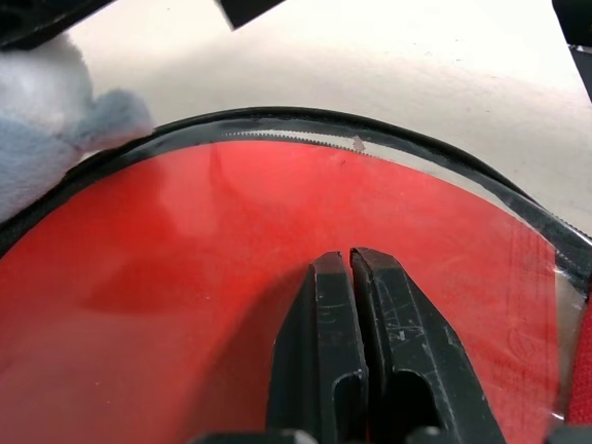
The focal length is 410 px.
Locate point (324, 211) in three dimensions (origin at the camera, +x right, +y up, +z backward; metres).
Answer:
(0.009, 0.003, -0.124)

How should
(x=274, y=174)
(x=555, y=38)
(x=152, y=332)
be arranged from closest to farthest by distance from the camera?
(x=152, y=332) → (x=274, y=174) → (x=555, y=38)

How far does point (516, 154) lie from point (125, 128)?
174 millimetres

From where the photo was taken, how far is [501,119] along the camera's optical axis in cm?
21.5

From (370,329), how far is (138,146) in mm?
109

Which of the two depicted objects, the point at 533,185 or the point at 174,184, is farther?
the point at 533,185

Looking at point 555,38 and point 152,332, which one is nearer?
point 152,332

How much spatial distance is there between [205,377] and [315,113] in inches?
4.29

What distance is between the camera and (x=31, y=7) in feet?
0.264

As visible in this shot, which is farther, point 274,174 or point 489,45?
point 489,45

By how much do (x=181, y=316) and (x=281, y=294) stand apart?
25mm

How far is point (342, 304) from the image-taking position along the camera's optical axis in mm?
71

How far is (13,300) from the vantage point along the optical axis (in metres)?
0.102

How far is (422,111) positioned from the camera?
21.4cm

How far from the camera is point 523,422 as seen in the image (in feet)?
0.284

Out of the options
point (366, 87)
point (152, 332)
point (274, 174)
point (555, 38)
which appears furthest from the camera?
point (555, 38)

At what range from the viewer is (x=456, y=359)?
62 mm

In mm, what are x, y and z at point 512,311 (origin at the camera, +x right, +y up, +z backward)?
(57, -24, -104)

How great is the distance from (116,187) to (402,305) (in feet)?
0.321

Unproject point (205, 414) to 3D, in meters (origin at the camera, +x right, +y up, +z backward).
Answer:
(-0.019, -0.041, -0.086)

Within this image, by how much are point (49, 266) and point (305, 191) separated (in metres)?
0.075

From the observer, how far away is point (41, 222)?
0.387 feet

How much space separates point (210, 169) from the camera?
0.135m
